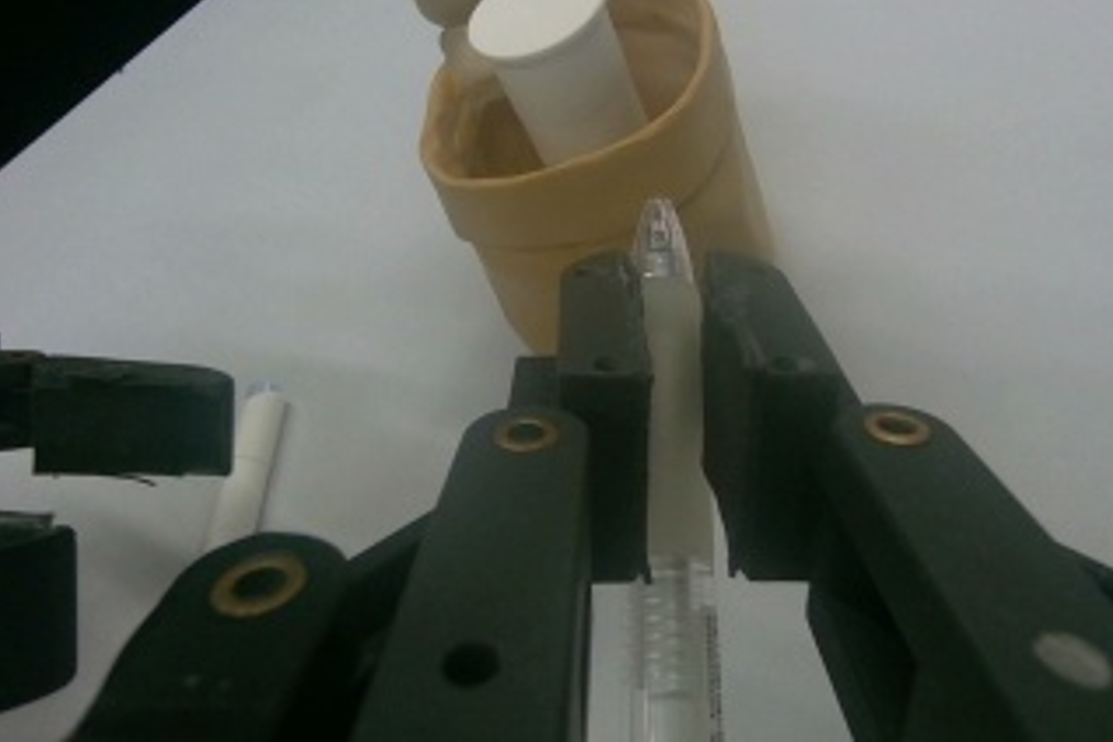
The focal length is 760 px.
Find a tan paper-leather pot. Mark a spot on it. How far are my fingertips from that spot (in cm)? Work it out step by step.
Where the fingertips would meet: at (671, 366), depth ≈ 11.2 cm
Tan paper-leather pot: at (537, 215), depth ≈ 14.7 cm
Forward = object depth - fingertip depth = 14.7 - 11.2 = 3.5 cm
Right of the fingertips ≈ -2.3 cm
Down from the fingertips ≈ -2.7 cm
Distance = √(forward² + right² + down²) = √(3.5² + (-2.3)² + (-2.7)²) = 5.0 cm
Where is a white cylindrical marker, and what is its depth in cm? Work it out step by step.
Pixel: (544, 33)
Edges: (503, 80), (614, 38)
Span in pixels = √((614 - 503)² + (80 - 38)²) = 119 px
Real span ≈ 2.2 cm
Distance = focal length · real span / span in pixels = 760 · 2.2 / 119 = 14.1 cm
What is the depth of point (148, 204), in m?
0.350
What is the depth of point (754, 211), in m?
0.177
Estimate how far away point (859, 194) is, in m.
0.220
